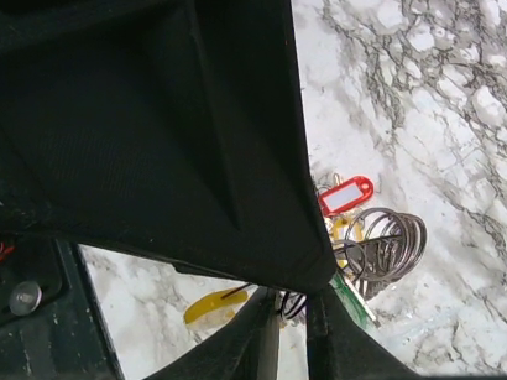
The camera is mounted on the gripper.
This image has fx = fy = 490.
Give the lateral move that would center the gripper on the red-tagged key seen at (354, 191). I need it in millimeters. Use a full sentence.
To be in line with the red-tagged key seen at (354, 191), the fingertips should slide 41 millimeters to the right.

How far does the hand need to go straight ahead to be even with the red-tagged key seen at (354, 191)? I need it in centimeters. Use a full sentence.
The forward distance from the fingertips along the gripper's axis to the red-tagged key seen at (354, 191) is 19.5 centimeters.

